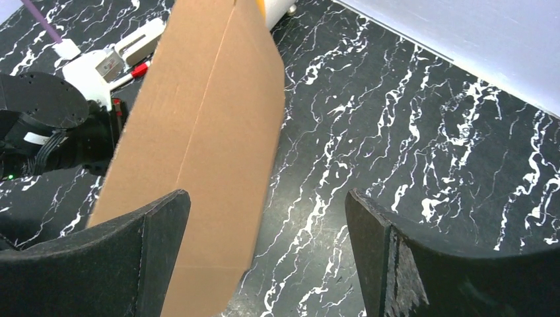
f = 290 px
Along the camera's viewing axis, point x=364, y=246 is 4.6in out.
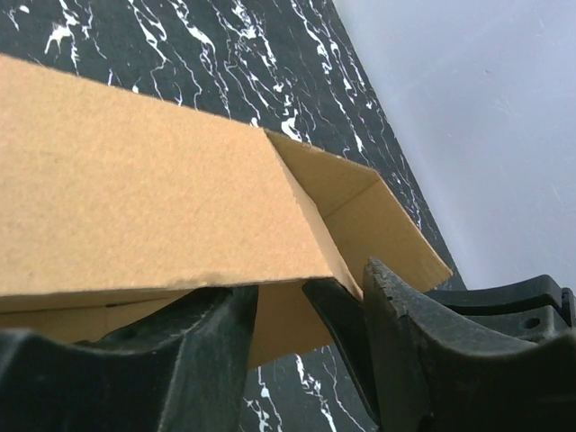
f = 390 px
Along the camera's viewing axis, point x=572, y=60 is 18.5in out.
